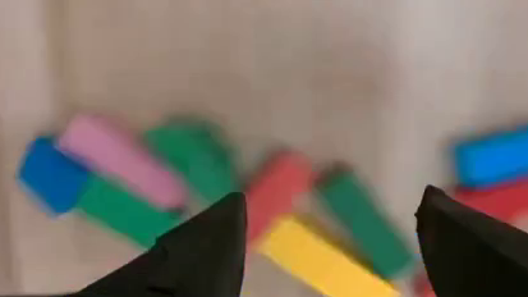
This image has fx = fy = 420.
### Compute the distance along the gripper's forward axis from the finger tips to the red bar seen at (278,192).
120 millimeters.

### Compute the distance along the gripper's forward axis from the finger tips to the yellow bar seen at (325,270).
112 millimeters.

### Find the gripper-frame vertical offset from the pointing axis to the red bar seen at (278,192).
Down 60 millimeters.

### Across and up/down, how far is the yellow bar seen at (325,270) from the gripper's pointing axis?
Right 10 millimeters; down 109 millimeters.

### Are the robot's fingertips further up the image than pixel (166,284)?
Yes.

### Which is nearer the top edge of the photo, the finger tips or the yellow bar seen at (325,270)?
The finger tips.

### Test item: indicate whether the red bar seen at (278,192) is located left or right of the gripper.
Left.

